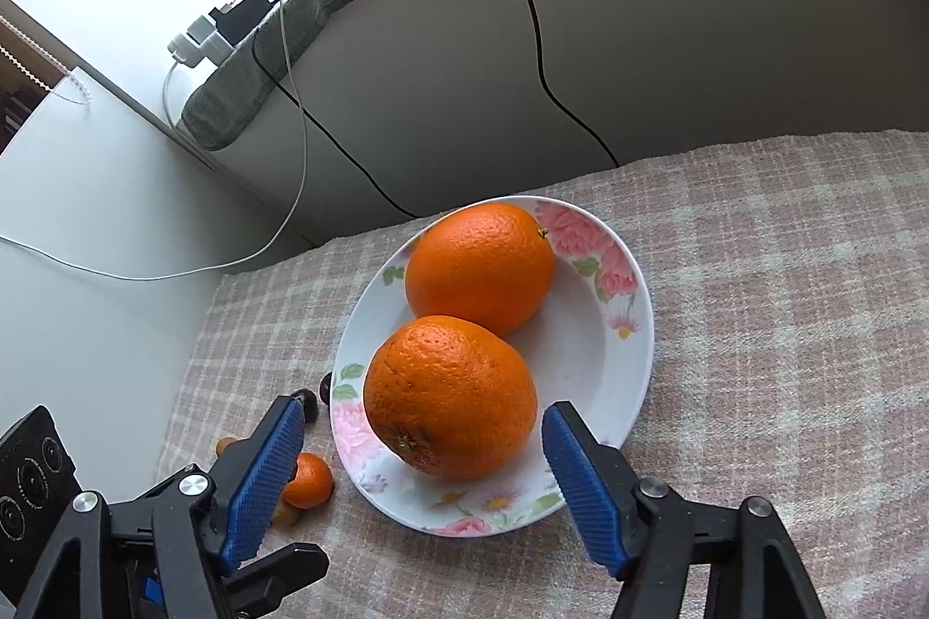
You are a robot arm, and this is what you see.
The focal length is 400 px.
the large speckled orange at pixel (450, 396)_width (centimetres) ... 6.8
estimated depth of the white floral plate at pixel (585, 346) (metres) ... 0.173
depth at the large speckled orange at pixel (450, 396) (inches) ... 5.5
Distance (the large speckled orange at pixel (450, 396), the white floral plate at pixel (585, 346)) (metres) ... 0.075
